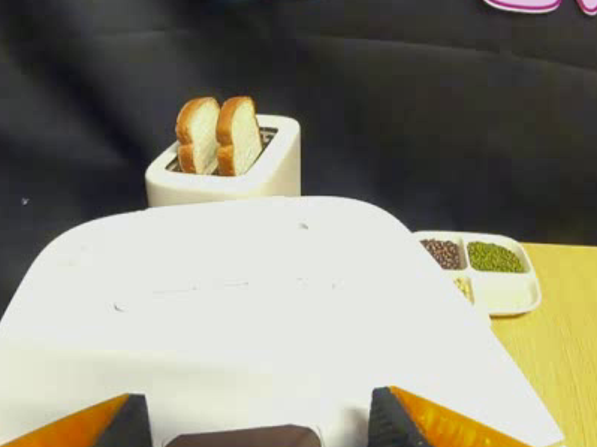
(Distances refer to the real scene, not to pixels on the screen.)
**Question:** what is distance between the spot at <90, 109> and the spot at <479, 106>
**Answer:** 0.546 m

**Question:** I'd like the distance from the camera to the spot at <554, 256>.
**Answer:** 0.565 m

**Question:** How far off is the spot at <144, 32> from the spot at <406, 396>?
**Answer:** 0.600 m

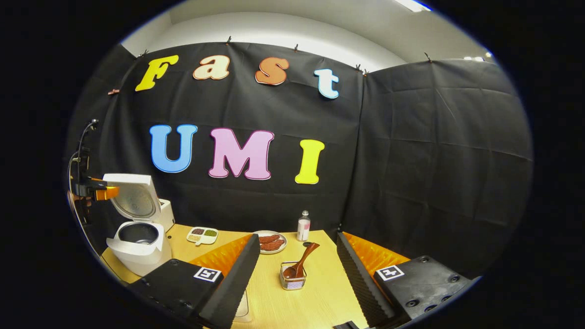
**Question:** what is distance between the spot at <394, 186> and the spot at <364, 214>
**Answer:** 0.294 m

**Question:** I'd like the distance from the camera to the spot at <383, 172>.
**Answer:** 0.865 m

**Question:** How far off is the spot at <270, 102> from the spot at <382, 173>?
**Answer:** 0.842 m

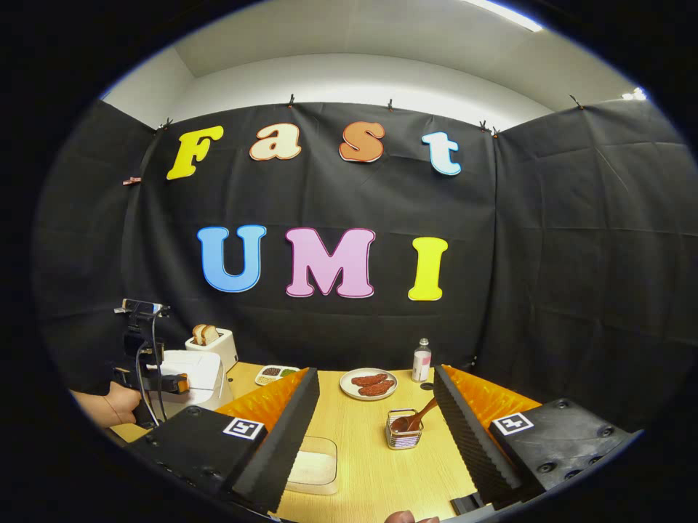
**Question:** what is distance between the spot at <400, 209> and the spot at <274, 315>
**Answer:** 0.734 m

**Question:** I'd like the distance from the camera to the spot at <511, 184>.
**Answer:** 0.872 m

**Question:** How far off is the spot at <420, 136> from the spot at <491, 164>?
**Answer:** 0.425 m

